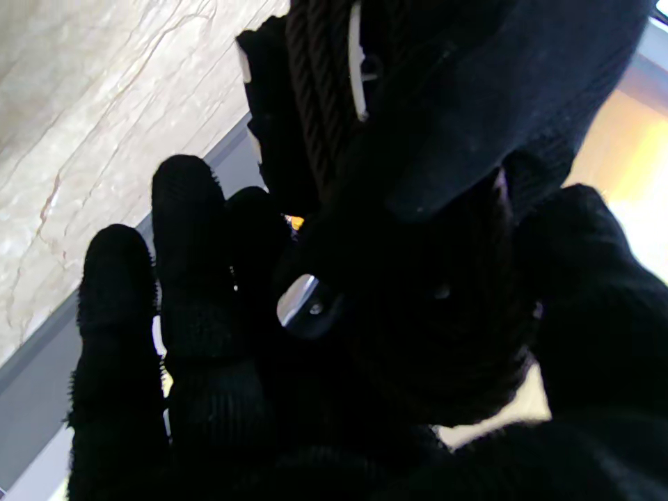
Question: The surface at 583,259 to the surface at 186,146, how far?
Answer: ~408 millimetres

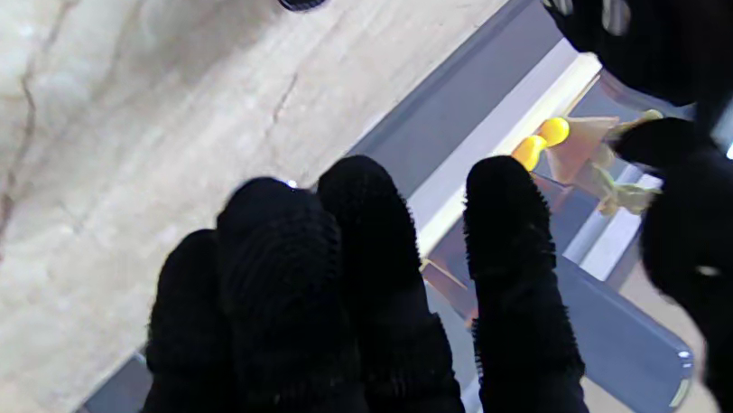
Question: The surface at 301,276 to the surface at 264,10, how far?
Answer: ~240 millimetres

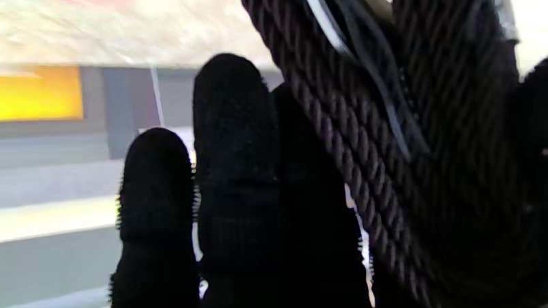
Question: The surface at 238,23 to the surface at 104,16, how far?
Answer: ~124 millimetres

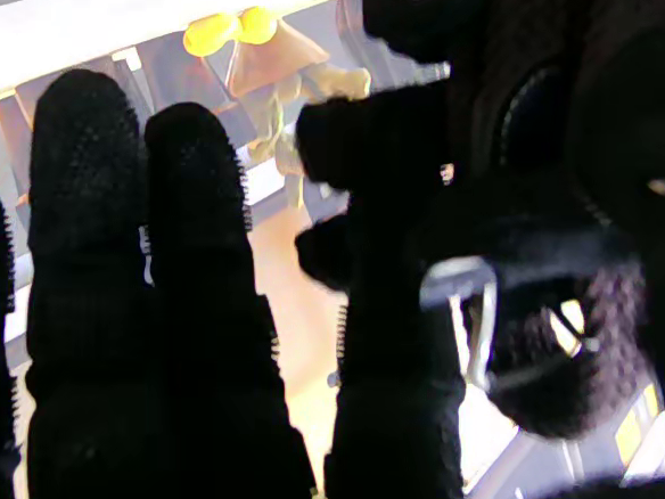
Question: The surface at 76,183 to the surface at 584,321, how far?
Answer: ~106 millimetres

